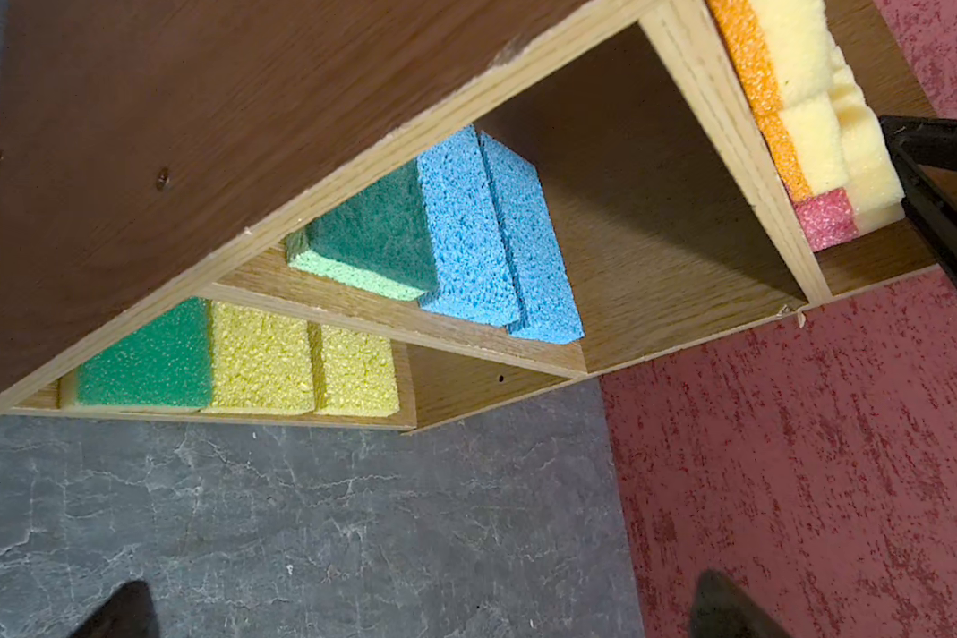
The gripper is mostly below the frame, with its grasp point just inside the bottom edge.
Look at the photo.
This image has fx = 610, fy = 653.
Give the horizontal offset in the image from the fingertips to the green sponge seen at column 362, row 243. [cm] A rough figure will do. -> Roughly 2cm left.
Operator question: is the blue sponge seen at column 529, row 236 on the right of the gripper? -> Yes
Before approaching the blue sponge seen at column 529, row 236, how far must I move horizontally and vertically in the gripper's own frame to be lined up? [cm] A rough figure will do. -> It's 7cm right and 7cm down in the gripper's frame.
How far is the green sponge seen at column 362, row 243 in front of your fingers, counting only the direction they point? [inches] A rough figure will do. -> About 6in along the axis.
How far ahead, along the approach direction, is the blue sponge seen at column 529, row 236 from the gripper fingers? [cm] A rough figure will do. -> Still 29cm.
